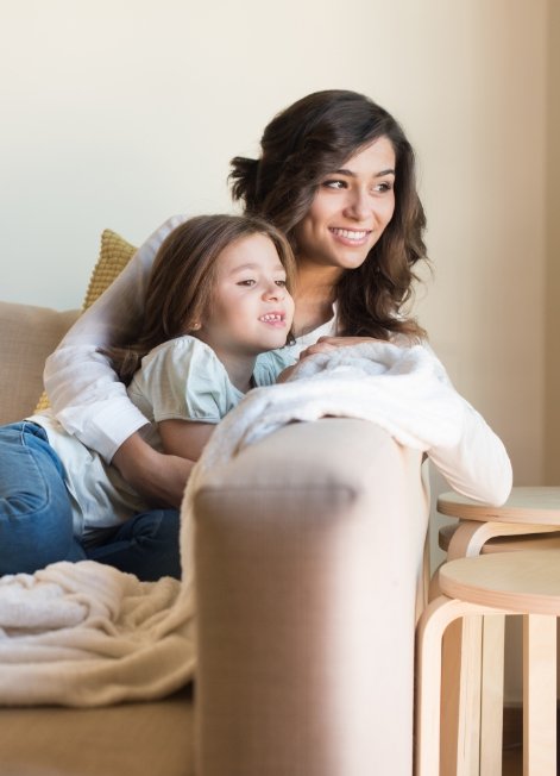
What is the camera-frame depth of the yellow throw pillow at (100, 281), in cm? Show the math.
Edge pixels: (123, 237), (35, 411)
Real span parallel to the image plane ≈ 37.2 cm
Span in the image = √((123 - 35)² + (411 - 237)²) = 195 px
Focal length ≈ 1060 px
Depth = focal length × real span / span in the image = 1060 × 37.2 / 195 = 202.2 cm
